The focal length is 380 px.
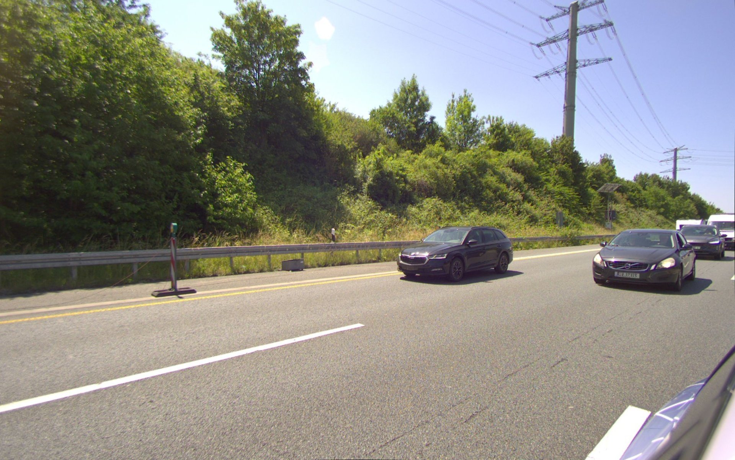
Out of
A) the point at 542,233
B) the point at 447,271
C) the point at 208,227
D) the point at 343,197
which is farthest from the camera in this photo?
the point at 542,233

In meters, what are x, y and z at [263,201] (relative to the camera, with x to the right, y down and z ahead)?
(-4.88, -1.16, 18.67)

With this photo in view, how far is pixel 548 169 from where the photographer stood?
46.7 meters

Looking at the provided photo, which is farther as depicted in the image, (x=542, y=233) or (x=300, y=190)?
(x=542, y=233)

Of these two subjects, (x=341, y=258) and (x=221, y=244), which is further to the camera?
(x=341, y=258)

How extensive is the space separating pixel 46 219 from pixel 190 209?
4610mm

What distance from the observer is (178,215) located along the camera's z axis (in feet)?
46.3

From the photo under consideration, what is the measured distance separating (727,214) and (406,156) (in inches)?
907

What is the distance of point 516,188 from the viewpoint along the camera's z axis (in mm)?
37813

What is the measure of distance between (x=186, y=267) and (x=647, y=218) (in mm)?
83259

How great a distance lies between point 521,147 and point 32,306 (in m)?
48.4

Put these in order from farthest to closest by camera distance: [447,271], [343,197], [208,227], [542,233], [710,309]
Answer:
[542,233] → [343,197] → [208,227] → [447,271] → [710,309]

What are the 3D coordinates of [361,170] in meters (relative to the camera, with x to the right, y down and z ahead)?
(-0.10, -3.38, 24.08)

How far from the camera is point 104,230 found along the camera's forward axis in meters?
11.7

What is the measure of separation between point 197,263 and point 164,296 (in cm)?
365

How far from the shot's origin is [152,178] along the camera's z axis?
1233cm

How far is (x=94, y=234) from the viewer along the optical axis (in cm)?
1228

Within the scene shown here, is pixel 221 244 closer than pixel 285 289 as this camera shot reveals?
No

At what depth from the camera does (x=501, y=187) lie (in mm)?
34067

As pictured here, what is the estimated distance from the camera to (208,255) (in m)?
11.4

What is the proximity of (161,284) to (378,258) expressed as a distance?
28.6 ft

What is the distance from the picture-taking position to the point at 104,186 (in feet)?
38.4

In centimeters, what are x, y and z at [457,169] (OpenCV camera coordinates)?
(793, -448, 3167)
